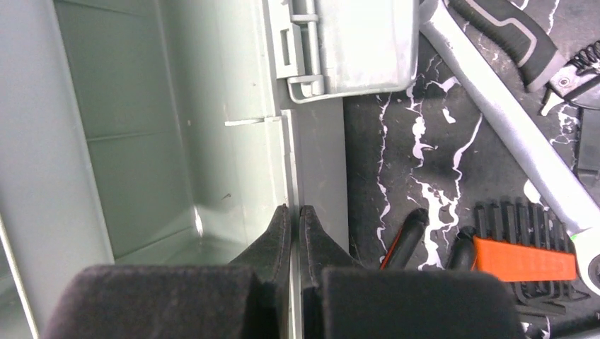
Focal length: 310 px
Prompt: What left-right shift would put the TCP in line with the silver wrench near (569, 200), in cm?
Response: 15.2 centimeters to the right

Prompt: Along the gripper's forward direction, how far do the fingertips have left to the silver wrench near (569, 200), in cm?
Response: About 1.3 centimeters

